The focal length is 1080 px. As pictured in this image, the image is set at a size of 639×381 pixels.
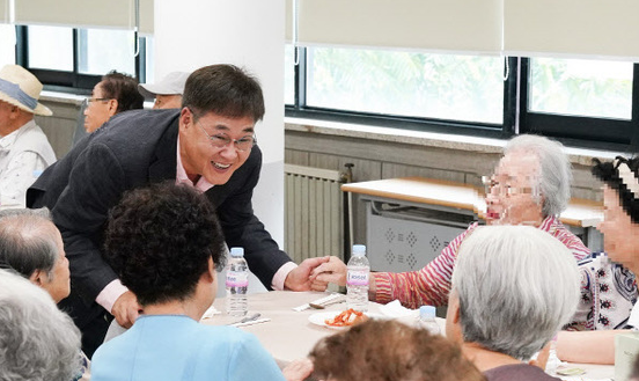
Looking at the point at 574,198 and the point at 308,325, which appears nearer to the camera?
the point at 308,325

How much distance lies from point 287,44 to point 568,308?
495 centimetres

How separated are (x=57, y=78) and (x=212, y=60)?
14.9 ft

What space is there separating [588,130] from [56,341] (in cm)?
416

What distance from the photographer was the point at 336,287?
3.84 meters

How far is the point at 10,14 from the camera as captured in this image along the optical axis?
9.22 metres

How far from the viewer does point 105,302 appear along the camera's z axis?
3.42 metres

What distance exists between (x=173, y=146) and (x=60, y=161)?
0.61 metres

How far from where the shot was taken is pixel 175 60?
16.3 ft

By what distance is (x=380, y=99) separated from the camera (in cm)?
676

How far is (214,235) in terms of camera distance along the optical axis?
2.59 m

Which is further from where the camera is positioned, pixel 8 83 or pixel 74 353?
pixel 8 83

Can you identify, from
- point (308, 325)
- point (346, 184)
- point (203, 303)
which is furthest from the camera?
point (346, 184)

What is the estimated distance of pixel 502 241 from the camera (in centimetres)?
225

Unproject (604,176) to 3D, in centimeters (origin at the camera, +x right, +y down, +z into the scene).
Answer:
(86, -4, 327)

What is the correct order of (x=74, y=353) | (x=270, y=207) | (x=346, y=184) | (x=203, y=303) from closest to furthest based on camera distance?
(x=74, y=353)
(x=203, y=303)
(x=270, y=207)
(x=346, y=184)

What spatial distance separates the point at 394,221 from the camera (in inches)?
233

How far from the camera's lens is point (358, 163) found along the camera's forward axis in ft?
21.6

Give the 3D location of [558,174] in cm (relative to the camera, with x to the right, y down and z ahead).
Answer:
(80, -5, 362)

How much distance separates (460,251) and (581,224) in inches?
105

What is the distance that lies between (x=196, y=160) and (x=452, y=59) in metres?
3.09

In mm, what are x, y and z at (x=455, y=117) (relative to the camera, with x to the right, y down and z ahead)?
(797, -427, 6350)

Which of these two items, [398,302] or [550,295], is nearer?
[550,295]
